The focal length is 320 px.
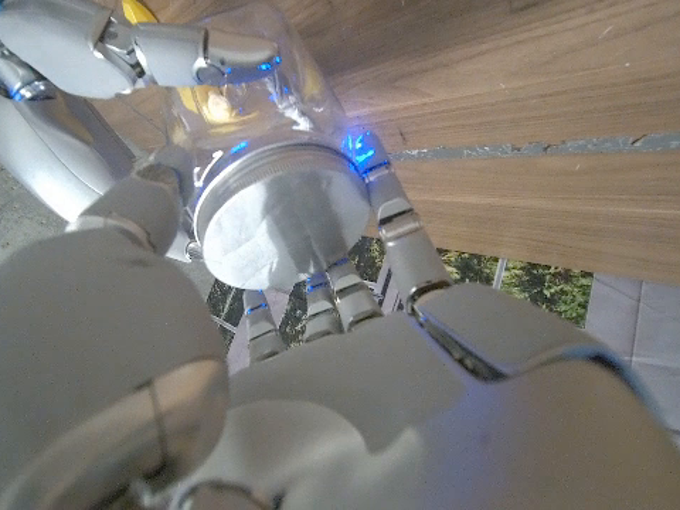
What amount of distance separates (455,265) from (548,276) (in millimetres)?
135

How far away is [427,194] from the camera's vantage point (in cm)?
46.9

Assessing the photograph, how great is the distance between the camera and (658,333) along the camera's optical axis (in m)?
0.431

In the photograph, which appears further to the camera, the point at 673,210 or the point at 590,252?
the point at 590,252

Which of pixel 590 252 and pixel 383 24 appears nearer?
pixel 383 24

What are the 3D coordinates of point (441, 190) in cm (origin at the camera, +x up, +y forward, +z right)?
(8.0, 44.8, 13.3)

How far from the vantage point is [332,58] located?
31.4 centimetres

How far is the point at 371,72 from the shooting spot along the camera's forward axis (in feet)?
1.023

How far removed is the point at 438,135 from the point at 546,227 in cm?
19.2

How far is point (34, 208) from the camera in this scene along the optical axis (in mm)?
671

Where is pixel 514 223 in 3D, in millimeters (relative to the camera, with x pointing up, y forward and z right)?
(39, 451, 229)

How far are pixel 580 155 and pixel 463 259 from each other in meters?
0.295

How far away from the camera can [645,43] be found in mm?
221

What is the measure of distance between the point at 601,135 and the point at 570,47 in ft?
0.286

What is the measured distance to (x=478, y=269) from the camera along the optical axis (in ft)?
1.882

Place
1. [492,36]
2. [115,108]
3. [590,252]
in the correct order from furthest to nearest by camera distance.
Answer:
[115,108]
[590,252]
[492,36]

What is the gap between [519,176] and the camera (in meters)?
0.366
